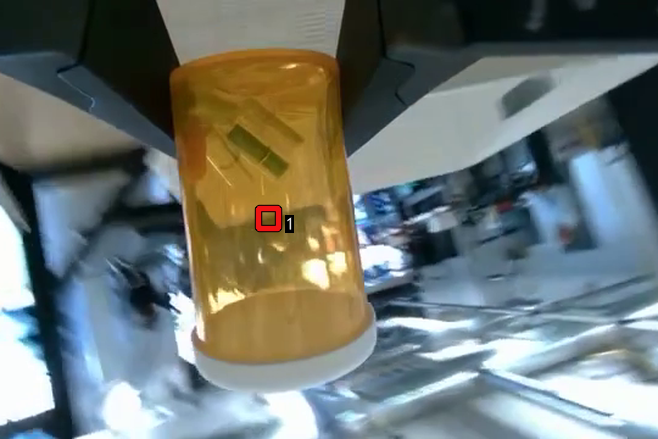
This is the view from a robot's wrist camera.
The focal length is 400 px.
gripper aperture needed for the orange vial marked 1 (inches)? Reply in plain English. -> The orange vial marked 1 has a width of 1.4 inches.
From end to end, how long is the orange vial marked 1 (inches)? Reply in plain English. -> The longest visible dimension of the orange vial marked 1 is 2.7 inches.
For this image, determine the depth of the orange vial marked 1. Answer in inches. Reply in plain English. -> The depth at the orange vial marked 1 is 3.1 inches.
